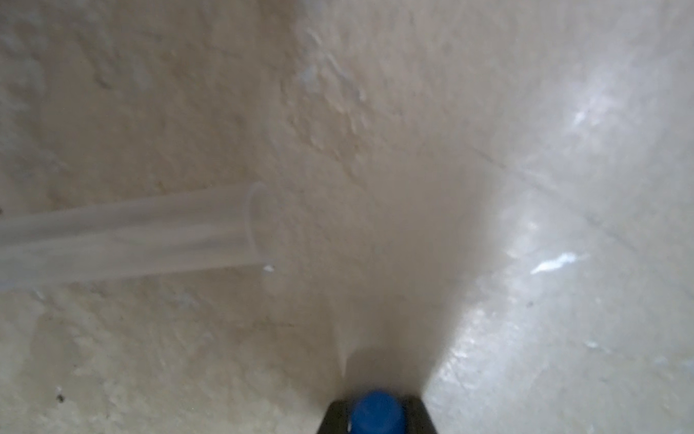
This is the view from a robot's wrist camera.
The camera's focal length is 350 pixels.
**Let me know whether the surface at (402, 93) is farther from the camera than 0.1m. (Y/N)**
N

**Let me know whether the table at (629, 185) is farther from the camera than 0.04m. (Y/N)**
Y

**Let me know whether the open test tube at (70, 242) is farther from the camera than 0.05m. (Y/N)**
Y

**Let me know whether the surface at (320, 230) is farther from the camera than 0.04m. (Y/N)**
Y

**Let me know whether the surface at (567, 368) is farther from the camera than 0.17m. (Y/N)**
N

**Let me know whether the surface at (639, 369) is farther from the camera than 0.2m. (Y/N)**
N

